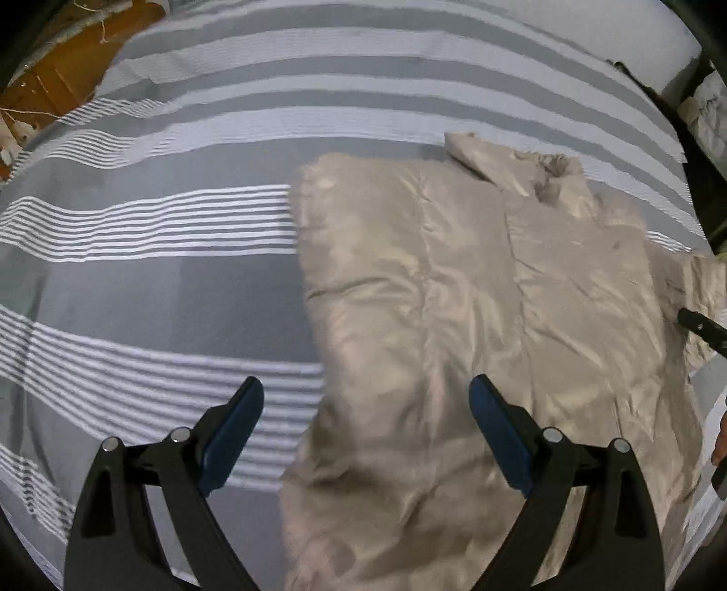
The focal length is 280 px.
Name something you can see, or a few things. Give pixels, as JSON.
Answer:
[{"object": "beige quilted puffer jacket", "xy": [455, 296]}]

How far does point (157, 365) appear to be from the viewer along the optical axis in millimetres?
170

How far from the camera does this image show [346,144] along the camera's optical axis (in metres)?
0.284

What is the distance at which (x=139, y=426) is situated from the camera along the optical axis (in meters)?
0.146

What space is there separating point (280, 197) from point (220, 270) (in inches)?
3.49

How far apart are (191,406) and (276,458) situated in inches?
2.79

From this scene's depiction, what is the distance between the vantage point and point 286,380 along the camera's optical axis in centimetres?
17.3

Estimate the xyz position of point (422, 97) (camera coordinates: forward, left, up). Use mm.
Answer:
(350, -97, 316)

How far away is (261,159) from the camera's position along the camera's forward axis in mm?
269

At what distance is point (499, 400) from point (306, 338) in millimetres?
132

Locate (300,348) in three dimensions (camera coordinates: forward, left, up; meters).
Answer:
(0.183, 0.041, -0.034)

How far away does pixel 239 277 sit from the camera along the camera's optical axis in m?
0.206

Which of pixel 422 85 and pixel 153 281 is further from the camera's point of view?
pixel 422 85

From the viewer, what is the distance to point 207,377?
0.559ft

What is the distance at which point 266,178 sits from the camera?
255 millimetres

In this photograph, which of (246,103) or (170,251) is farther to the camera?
(246,103)

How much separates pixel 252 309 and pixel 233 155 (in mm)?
206

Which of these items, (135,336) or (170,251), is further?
(170,251)
